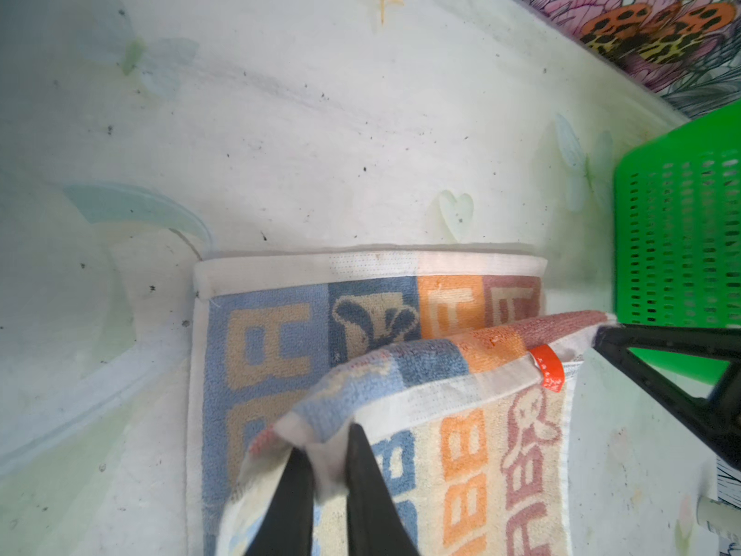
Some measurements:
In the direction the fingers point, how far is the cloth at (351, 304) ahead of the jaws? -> 9 cm
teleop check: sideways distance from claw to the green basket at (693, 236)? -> 30 cm right
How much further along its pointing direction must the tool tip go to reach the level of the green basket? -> 17 cm
